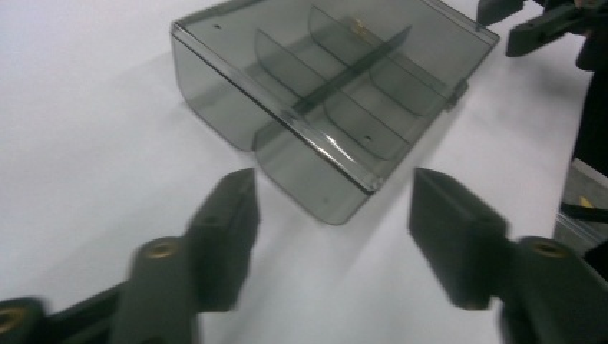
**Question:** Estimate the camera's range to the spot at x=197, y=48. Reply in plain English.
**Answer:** The spot at x=197, y=48 appears at a camera distance of 5.7 inches.

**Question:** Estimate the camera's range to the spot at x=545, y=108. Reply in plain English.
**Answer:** The spot at x=545, y=108 appears at a camera distance of 11.3 inches.

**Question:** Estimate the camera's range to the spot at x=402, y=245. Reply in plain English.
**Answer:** The spot at x=402, y=245 appears at a camera distance of 6.7 inches.

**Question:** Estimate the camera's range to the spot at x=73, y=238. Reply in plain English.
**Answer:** The spot at x=73, y=238 appears at a camera distance of 5.2 inches.

